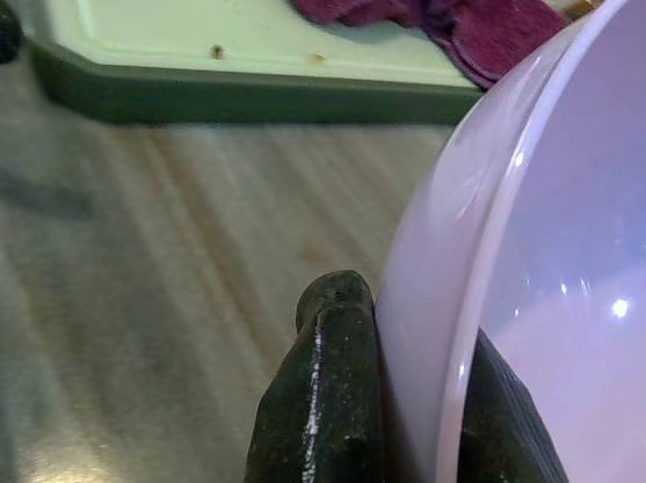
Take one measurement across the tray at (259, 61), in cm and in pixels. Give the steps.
Real span ≈ 21.9 cm
Opposite edges: (31, 60), (450, 62)
Apparent span = √((450 - 31)² + (62 - 60)²) = 419 px
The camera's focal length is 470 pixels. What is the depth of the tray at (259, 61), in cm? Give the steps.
Distance from the camera = focal length · real span / apparent span = 470 · 21.9 / 419 = 24.6 cm
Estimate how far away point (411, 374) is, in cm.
6.5
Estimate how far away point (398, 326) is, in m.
0.07
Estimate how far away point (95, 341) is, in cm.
15.9
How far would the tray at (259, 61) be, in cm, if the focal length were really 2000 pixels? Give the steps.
Distance from the camera = focal length · real span / apparent span = 2000 · 21.9 / 419 = 104.5 cm
